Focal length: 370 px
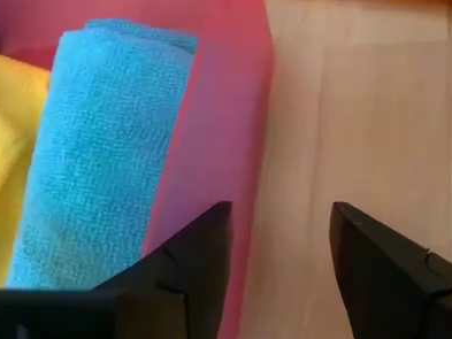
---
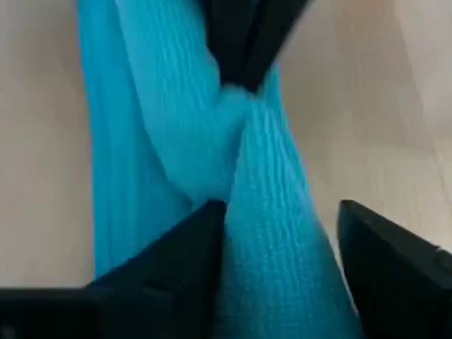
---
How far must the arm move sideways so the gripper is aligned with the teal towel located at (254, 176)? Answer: 0.8 cm to the left
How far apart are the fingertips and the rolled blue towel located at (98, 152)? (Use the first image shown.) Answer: 6.3 cm
